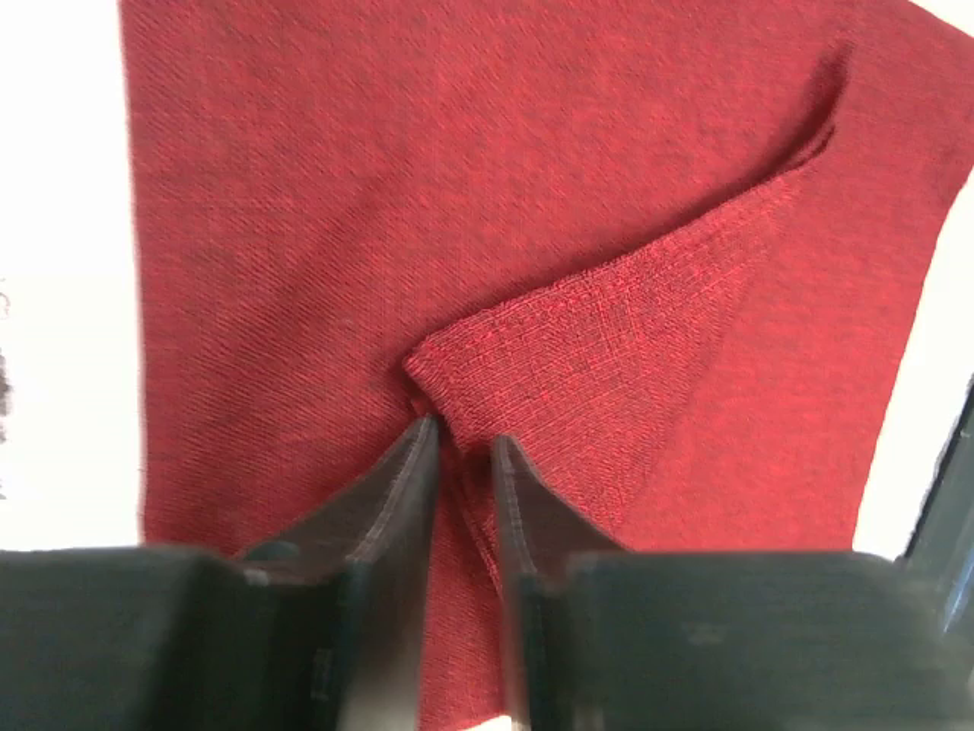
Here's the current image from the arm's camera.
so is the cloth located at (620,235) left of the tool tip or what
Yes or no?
no
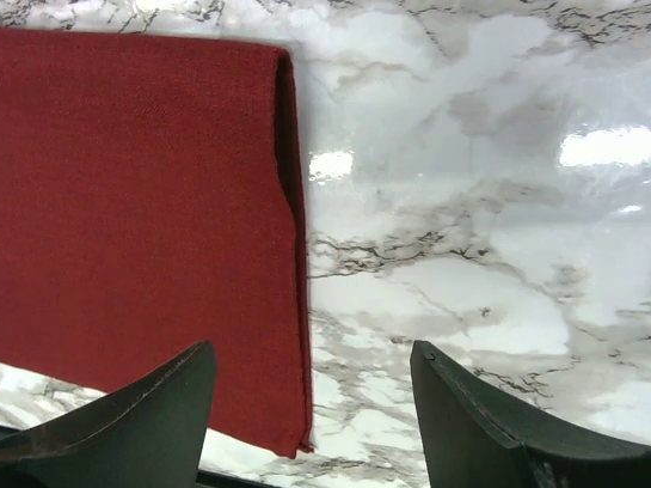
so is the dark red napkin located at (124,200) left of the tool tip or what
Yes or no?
yes
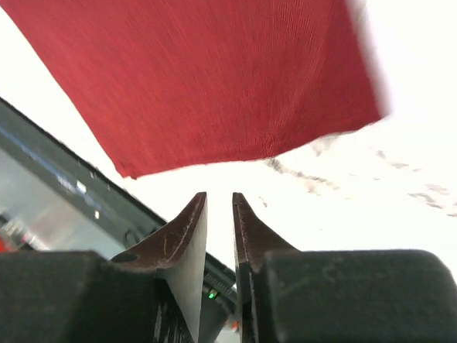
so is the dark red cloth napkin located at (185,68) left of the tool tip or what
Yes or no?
yes
